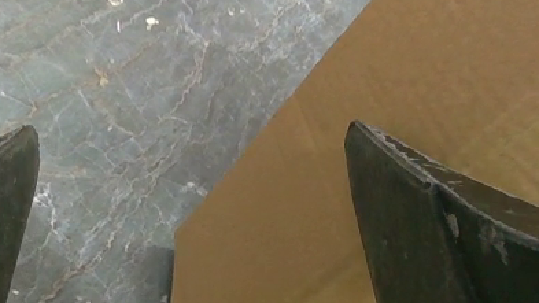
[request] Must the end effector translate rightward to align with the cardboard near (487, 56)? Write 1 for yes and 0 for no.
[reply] 1
